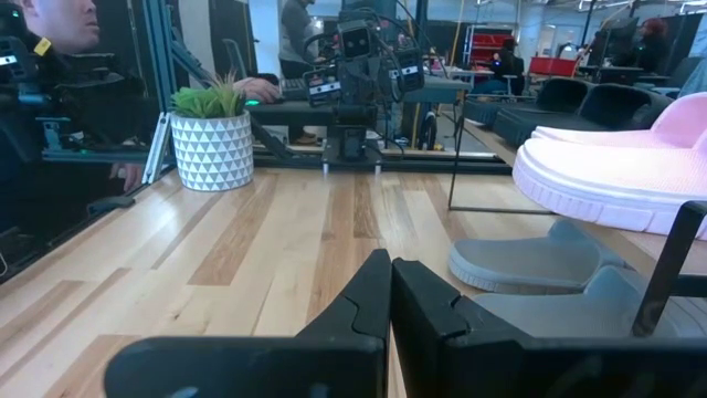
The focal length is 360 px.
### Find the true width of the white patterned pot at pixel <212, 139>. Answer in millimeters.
125 millimeters

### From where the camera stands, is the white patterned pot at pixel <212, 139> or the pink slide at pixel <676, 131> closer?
the pink slide

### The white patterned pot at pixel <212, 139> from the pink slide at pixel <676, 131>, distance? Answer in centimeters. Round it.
58 centimeters

